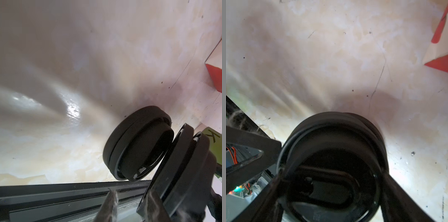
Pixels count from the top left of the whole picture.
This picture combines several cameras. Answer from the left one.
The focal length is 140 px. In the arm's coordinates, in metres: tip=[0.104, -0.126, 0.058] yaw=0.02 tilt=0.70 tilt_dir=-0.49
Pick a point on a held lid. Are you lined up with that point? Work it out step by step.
Held lid: at (187, 167)
Where the gripper would land if lowered straight down: (92, 141)
Error right in the picture ≈ 0.039 m
Error up in the picture ≈ 0.014 m (measured parallel to the ground, though from here the point appears below the landing spot)
Picture right, in the arm's axes = (cos(yaw), sin(yaw)) = (cos(0.02), sin(0.02)) = (1.000, 0.020)
Picture up, in the arm's axes = (-sin(yaw), cos(yaw)) = (-0.020, 1.000)
Move = error right × picture right + error up × picture up = 0.039 × (1.000, 0.020) + 0.014 × (-0.020, 1.000) = (0.039, 0.015) m
New position = tip + move = (0.104, -0.126) + (0.039, 0.015) = (0.143, -0.111) m
Length of the move = √(0.039² + 0.015²) = 0.042 m
Lined up (within 0.02 m)? 0.042 ≥ 0.02, so no
